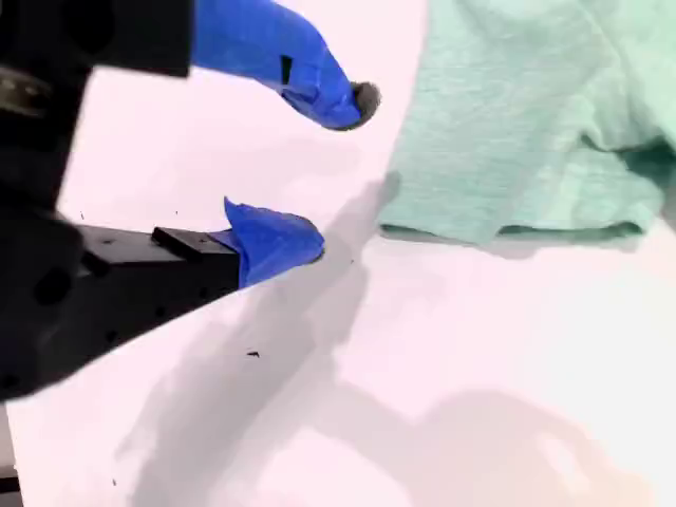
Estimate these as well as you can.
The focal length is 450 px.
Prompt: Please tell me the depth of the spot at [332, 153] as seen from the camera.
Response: 0.202 metres

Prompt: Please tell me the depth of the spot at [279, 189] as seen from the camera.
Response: 0.208 metres

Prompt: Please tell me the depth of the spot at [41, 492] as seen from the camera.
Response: 0.199 metres

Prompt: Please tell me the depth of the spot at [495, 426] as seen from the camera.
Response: 0.128 metres

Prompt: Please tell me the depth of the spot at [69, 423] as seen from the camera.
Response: 0.212 metres

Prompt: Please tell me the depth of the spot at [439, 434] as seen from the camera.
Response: 0.134 metres

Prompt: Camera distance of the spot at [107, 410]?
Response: 0.204 metres

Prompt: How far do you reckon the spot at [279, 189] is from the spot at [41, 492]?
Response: 0.175 metres

